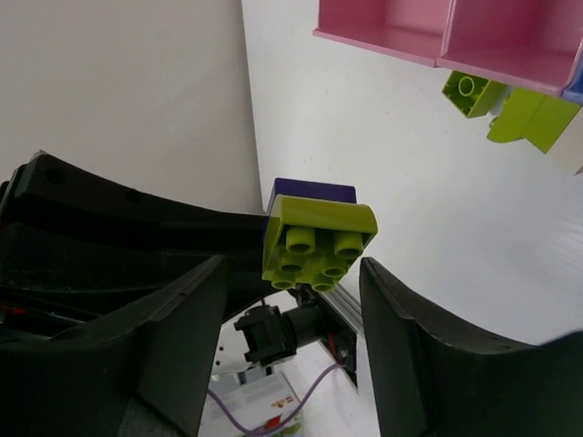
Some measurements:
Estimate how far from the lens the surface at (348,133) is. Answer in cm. 44.9 centimetres
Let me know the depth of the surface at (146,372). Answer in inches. 3.0 inches
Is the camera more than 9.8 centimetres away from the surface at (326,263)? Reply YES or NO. YES
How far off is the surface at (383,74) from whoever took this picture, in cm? 36.7 centimetres
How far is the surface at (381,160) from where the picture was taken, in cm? 40.3 centimetres
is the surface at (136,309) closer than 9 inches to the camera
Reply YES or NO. YES
